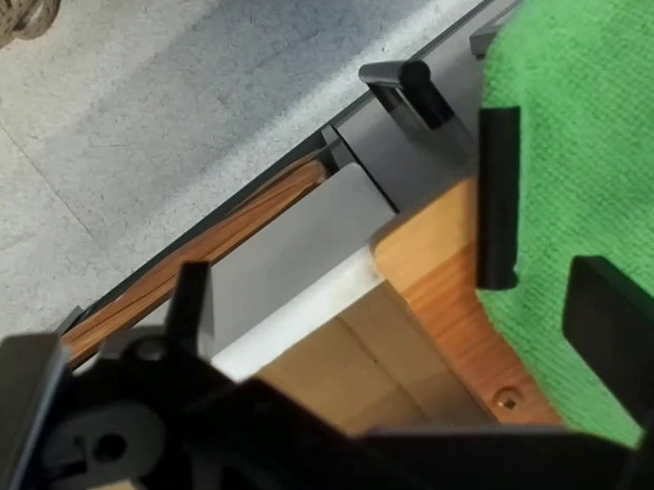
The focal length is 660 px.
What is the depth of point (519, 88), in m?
0.156
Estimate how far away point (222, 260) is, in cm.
36.7
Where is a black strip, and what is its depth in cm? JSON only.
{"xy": [498, 184], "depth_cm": 15.5}
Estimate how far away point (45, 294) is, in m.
0.807
